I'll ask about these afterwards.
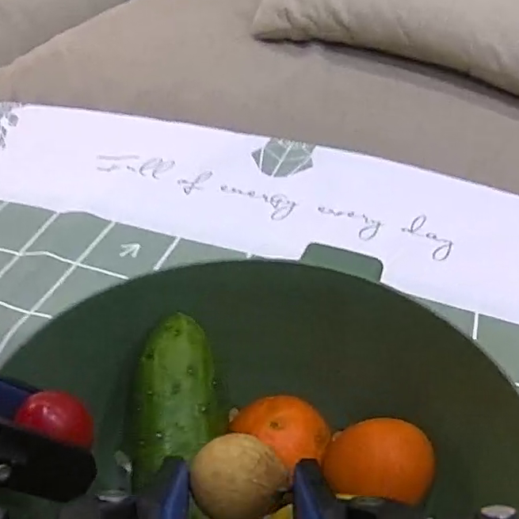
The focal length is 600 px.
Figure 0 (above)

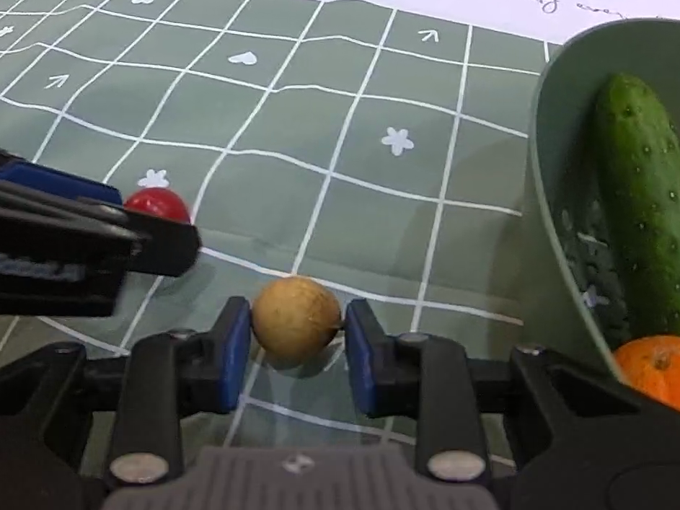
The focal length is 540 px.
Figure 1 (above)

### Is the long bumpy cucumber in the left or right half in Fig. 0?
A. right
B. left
B.

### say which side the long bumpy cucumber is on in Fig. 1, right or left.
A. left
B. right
B.

